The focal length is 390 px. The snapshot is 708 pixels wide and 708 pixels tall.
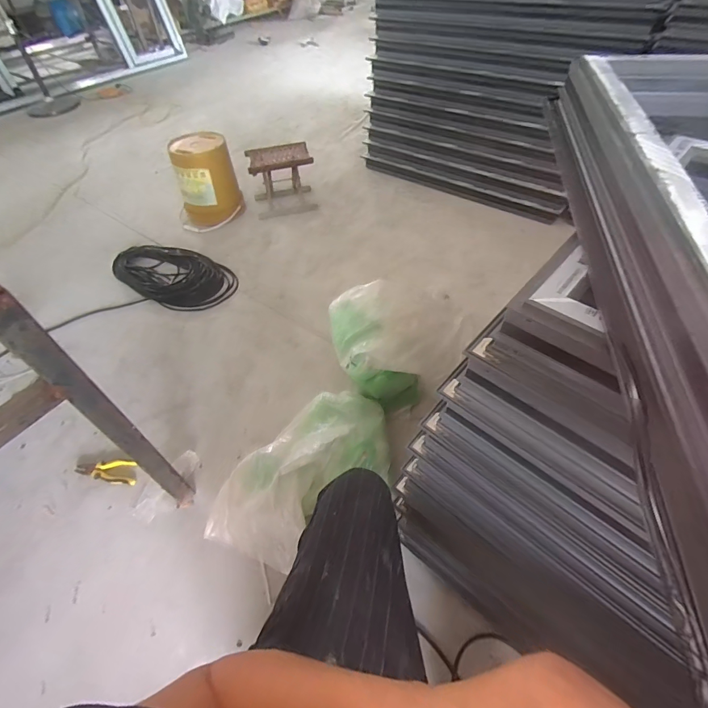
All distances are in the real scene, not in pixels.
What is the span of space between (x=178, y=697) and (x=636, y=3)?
2.02 m

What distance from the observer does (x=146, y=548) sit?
3.121 feet

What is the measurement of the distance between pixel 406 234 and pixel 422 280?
13.23 inches

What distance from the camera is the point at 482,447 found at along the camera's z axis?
1.682 ft

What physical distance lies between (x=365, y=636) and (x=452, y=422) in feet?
0.93

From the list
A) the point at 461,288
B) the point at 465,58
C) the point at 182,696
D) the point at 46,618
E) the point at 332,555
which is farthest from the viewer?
the point at 465,58

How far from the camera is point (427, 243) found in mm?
1800

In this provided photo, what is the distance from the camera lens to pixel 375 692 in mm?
226

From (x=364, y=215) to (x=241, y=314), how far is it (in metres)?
0.86

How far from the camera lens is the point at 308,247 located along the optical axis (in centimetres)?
174.9

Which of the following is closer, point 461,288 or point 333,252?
point 461,288

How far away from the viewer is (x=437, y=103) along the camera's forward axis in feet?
6.07

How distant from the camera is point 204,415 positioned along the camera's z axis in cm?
118.0

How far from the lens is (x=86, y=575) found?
89.4cm

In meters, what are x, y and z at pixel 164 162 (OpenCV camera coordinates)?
(-1.183, -1.198, 2.337)

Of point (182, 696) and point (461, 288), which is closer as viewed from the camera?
point (182, 696)

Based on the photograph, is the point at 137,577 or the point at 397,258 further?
the point at 397,258

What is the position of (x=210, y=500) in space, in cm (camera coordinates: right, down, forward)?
(-39.3, 39.8, 105.1)

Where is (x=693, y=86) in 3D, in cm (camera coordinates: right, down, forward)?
(61.5, -48.6, 70.6)

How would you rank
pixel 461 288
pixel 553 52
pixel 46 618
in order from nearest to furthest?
pixel 46 618, pixel 461 288, pixel 553 52

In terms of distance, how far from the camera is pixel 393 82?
6.075 ft

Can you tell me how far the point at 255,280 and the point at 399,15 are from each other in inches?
52.03

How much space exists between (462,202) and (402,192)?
1.031 ft
